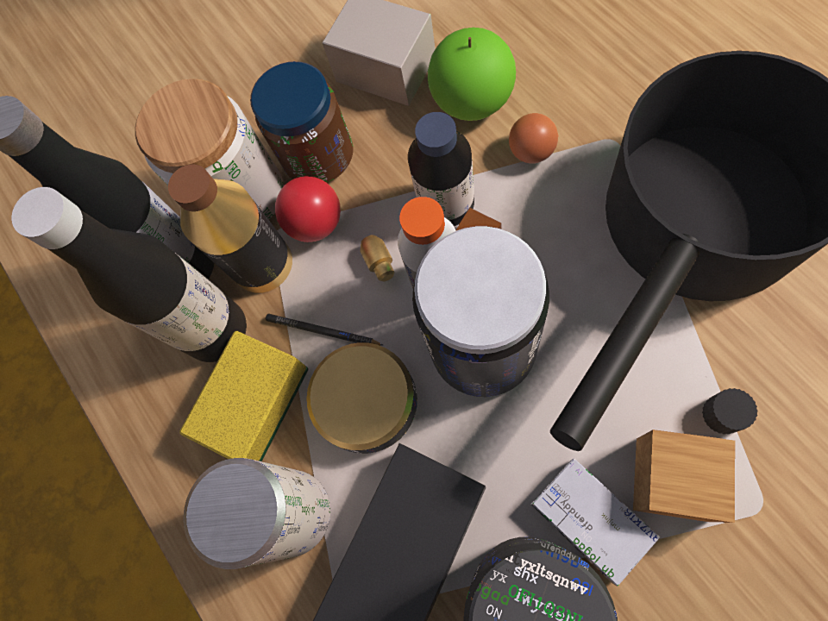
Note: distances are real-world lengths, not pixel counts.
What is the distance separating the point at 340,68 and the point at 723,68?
13.08 inches

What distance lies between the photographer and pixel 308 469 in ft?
1.69

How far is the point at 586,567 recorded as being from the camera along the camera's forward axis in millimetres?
357

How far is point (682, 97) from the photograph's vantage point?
52.1cm

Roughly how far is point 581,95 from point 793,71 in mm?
175

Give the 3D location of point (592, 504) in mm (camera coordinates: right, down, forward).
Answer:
(130, 141, 460)

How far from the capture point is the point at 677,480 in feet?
1.41

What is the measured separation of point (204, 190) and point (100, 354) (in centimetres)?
22.8

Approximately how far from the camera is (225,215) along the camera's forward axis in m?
0.46

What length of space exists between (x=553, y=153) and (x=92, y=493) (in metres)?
1.32

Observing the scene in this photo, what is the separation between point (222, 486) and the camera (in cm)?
39.6

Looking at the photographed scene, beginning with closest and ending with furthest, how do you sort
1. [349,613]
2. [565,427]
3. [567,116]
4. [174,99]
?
[565,427], [349,613], [174,99], [567,116]

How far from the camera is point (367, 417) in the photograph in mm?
487

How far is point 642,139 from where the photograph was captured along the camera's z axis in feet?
1.82

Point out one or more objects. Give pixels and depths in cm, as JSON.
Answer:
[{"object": "can", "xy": [254, 513], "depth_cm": 38.9}, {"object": "plug", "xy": [377, 257], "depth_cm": 54.1}]

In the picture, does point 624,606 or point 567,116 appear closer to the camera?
point 624,606

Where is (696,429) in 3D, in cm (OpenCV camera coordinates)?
(21.8, 9.1, 48.9)
